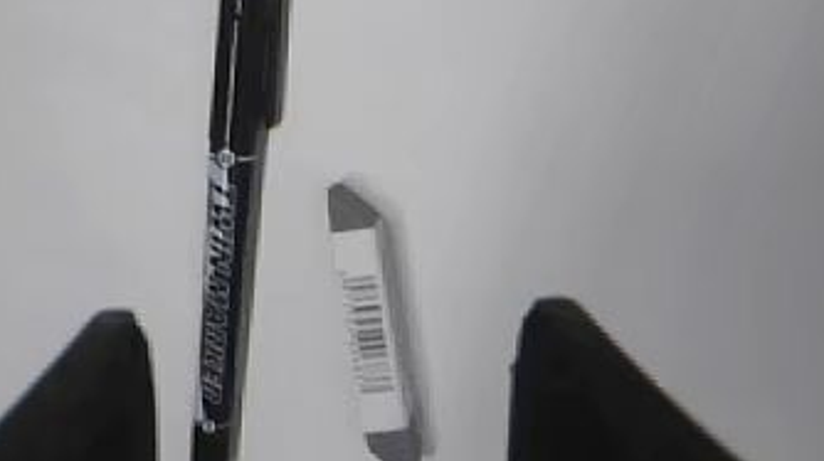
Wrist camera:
Q: How far do I shift left or right to line up with the pen located at (233, 230), in cm? A rough figure will do.
A: 2 to the left
Q: How far forward, along the gripper's axis, is the pen located at (233, 230) from the tips of the jaws, in cm? A rough figure will do.
A: 13
